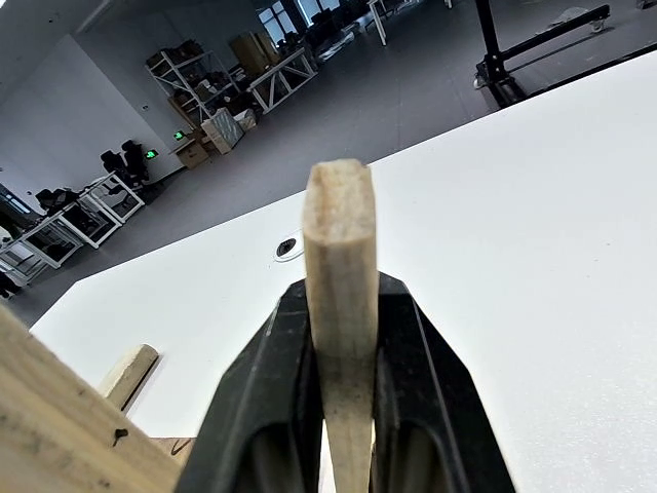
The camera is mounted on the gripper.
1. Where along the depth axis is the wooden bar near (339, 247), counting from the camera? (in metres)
0.05 m
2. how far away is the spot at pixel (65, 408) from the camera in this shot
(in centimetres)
8 cm
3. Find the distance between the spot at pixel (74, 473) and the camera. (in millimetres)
83 mm
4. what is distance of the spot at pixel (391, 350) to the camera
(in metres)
0.06 m
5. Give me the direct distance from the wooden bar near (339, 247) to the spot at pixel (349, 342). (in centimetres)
2 cm
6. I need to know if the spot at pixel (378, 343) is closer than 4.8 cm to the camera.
No
